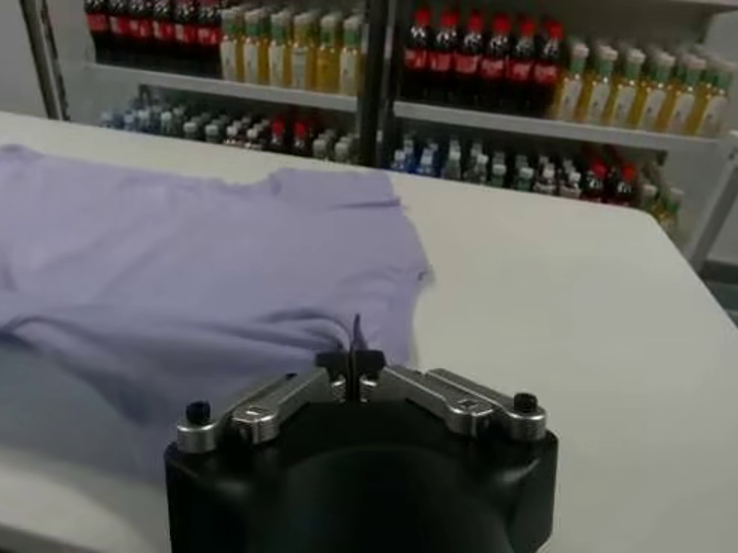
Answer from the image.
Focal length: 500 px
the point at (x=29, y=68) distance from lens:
2.220 metres
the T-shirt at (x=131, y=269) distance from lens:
0.437 metres
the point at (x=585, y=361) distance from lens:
0.392 metres
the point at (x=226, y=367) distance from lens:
0.326 metres
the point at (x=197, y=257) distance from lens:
0.465 metres
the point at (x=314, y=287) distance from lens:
0.436 metres
